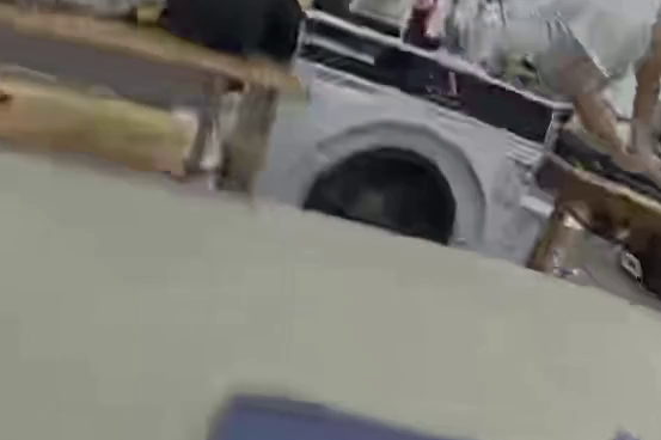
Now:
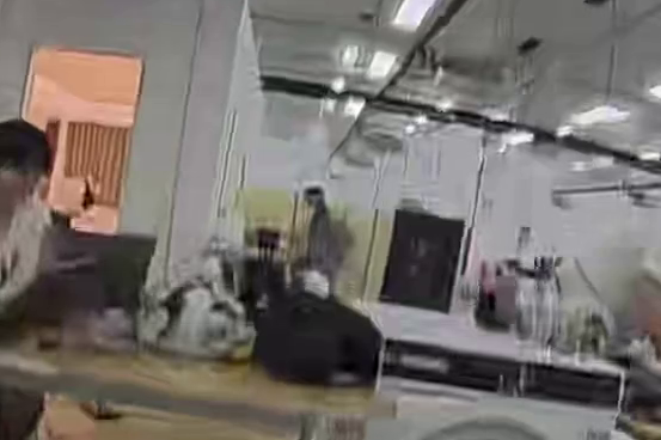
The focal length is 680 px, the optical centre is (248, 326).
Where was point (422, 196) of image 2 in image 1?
out of view
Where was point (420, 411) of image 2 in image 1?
[336, 102]
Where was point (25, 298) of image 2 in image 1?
out of view
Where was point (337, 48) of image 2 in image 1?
out of view
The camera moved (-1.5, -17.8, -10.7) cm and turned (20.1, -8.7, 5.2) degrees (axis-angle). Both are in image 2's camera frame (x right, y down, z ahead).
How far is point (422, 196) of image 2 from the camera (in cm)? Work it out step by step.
In image 1: out of view, so can't triangulate
Depth ≈ 795.5 cm
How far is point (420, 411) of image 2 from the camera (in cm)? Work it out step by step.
In image 1: (336, 102)
Lens distortion: too large to triangulate
Depth ≈ 140.0 cm
